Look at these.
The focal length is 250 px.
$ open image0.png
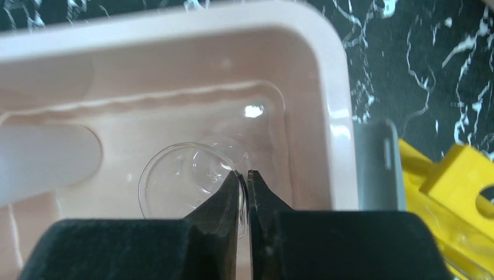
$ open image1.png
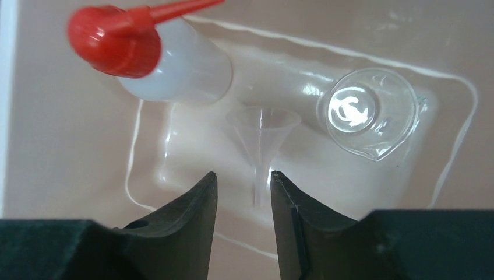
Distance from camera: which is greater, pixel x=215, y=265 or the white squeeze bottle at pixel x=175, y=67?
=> Pixel x=215, y=265 is further.
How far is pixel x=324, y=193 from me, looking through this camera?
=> Roughly 246 millimeters.
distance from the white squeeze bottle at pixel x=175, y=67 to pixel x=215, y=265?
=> I'd say 226 millimeters.
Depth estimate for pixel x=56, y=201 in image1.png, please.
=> 183 millimeters from the camera.
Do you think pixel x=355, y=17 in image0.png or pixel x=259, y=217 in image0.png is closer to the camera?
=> Pixel x=259, y=217 in image0.png is nearer the lens.
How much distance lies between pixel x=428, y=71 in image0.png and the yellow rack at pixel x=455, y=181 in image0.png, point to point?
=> Approximately 130 millimeters.
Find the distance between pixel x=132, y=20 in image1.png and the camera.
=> Looks like 115 millimeters.
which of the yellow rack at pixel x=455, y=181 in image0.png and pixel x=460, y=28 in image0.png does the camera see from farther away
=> Pixel x=460, y=28 in image0.png is further away.
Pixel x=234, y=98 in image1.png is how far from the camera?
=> 251 millimeters or so.
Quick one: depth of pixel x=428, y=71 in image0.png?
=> 235 millimeters.
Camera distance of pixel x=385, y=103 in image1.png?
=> The camera is 223 millimeters from pixel x=385, y=103 in image1.png.
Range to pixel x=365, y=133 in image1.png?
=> Roughly 230 millimeters.
